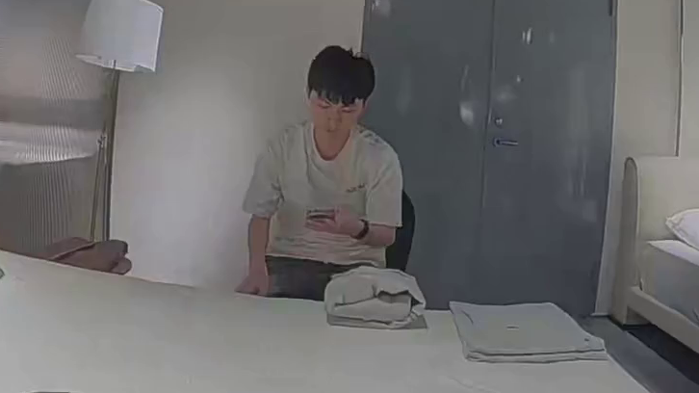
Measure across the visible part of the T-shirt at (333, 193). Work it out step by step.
True span ≈ 48.7 cm
Edge pixels: (249, 185), (401, 200)
Span in pixels = √((401 − 249)² + (200 − 185)²) = 153 px
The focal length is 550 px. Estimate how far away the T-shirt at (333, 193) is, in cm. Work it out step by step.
Distance from the camera = focal length × true span / span in pixels = 550 × 48.7 / 153 = 175.1 cm
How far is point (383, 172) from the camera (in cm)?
174.1
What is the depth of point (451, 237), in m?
2.89
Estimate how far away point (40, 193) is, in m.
2.07
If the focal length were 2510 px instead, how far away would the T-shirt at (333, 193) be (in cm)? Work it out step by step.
Distance from the camera = focal length × true span / span in pixels = 2510 × 48.7 / 153 = 798.9 cm
